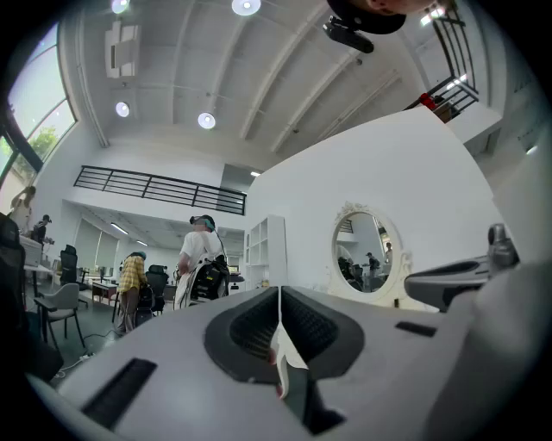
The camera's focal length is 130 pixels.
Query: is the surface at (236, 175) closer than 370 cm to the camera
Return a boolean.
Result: false
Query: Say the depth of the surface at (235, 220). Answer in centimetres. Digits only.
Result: 394.1
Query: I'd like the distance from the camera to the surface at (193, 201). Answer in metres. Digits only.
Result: 3.496
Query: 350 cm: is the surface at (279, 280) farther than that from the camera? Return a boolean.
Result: false
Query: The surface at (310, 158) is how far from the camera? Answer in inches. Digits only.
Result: 59.5
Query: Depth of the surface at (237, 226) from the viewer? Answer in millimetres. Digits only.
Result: 3891
